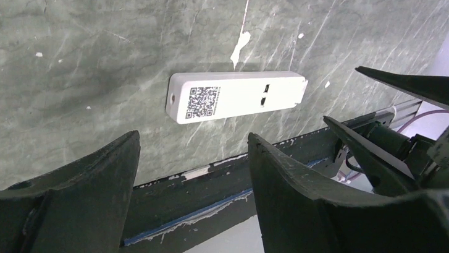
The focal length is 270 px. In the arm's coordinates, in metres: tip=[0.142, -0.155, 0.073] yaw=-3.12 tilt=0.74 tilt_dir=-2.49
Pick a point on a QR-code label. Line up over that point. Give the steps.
QR-code label: at (203, 98)
Spot straight below the gripper: (142, 95)
Error right in the picture ~ 0.040 m
Error up in the picture ~ -0.005 m
Picture right, in the arm's axes = (cos(yaw), sin(yaw)) = (cos(-3.12), sin(-3.12)) = (-1.000, -0.022)
Picture up, in the arm's axes = (-sin(yaw), cos(yaw)) = (0.022, -1.000)
Move = error right * picture right + error up * picture up = 0.040 * (-1.000, -0.022) + (-0.005) * (0.022, -1.000) = (-0.040, 0.004) m
Goal = tip + move = (0.142, -0.155) + (-0.040, 0.004) = (0.102, -0.151) m
Distance to move = sqrt((-0.040)**2 + 0.004**2) = 0.040 m
Lined up already (within 0.02 m)? 0.040 >= 0.02, so no
